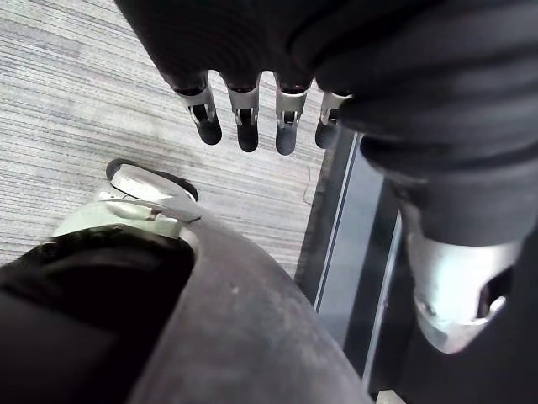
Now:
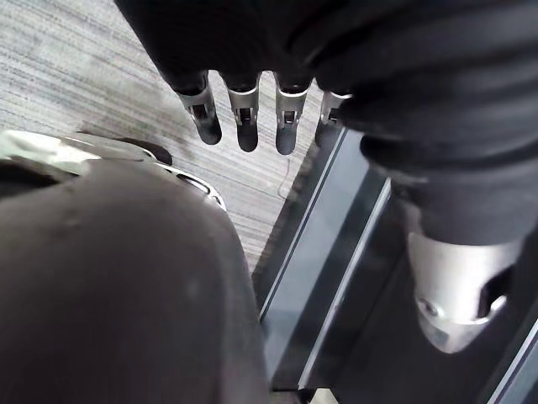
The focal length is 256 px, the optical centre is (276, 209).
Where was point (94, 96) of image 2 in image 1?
[127, 142]
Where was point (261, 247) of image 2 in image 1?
[297, 256]
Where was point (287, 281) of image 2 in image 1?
[331, 284]
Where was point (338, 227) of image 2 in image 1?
[370, 222]
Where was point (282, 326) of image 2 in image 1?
[335, 331]
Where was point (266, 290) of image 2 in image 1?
[311, 299]
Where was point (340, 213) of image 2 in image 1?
[369, 208]
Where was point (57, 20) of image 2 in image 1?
[86, 80]
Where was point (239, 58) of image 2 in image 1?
on the gripper
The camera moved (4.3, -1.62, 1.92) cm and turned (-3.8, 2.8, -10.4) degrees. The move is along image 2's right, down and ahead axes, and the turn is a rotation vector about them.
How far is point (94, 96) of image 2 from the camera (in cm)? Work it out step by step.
Match in image 1: (127, 142)
Lens distortion: small
Without the rotation = (127, 142) rotated by (3.8, -2.8, 10.4) degrees = (123, 93)
Disparity in x = 123 - 94 = 29 px
Pixels from centre = 123 - 276 = -153 px
Depth = (focal length × move right - pixels from centre × move ahead) / disparity = (256 × 4.3 - (-153) × 1.92) / 29 = (1100.8 - (-293.76)) / 29 = 1394.56 / 29 = 48.1 cm
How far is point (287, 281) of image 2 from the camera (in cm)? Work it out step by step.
Match in image 1: (331, 284)
Lens distortion: small
Without the rotation = (331, 284) rotated by (3.8, -2.8, 10.4) degrees = (305, 273)
Disparity in x = 305 - 287 = 18 px
Pixels from centre = 305 - 276 = 29 px
Depth = (focal length × move right - pixels from centre × move ahead) / disparity = (256 × 4.3 - 29 × 1.92) / 18 = (1100.8 - 55.68) / 18 = 1045.12 / 18 = 58.1 cm
